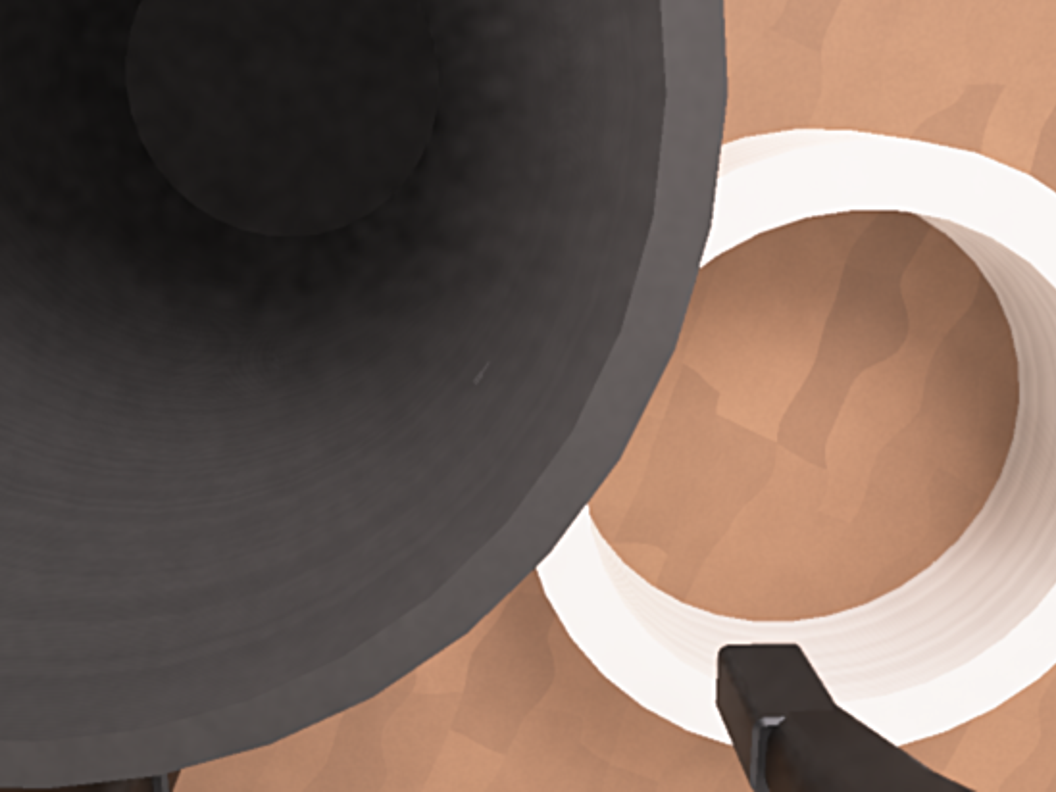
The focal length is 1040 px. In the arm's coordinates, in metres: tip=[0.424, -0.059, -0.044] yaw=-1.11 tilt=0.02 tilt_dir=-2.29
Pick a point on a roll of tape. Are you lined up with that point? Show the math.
Roll of tape: pixel (1006, 552)
Spot straight below the gripper: (453, 494)
Error right in the image ≈ 0.089 m
Error up in the image ≈ -0.007 m
Image right, in the arm's axes = (cos(yaw), sin(yaw)) = (cos(-1.11), sin(-1.11)) = (0.445, -0.896)
Image up, in the arm's axes = (-sin(yaw), cos(yaw)) = (0.896, 0.445)
Move = error right * image right + error up * image up = 0.089 * (0.445, -0.896) + (-0.007) * (0.896, 0.445) = (0.033, -0.083) m
New position = tip + move = (0.424, -0.059) + (0.033, -0.083) = (0.457, -0.142) m
Length of the move = sqrt(0.033^2 + (-0.083)^2) = 0.089 m
Lined up (within 0.02 m)? 0.089 >= 0.02, so no
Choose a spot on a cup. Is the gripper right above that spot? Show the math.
Cup: pixel (247, 281)
Spot straight below the gripper: (453, 494)
Error right in the image ≈ -0.027 m
Error up in the image ≈ 0.042 m
Image right, in the arm's axes = (cos(yaw), sin(yaw)) = (cos(-1.11), sin(-1.11)) = (0.445, -0.896)
Image up, in the arm's axes = (-sin(yaw), cos(yaw)) = (0.896, 0.445)
Move = error right * image right + error up * image up = -0.027 * (0.445, -0.896) + 0.042 * (0.896, 0.445) = (0.026, 0.043) m
New position = tip + move = (0.424, -0.059) + (0.026, 0.043) = (0.450, -0.016) m
Length of the move = sqrt(0.026^2 + 0.043^2) = 0.050 m
Lined up (within 0.02 m)? 0.050 >= 0.02, so no
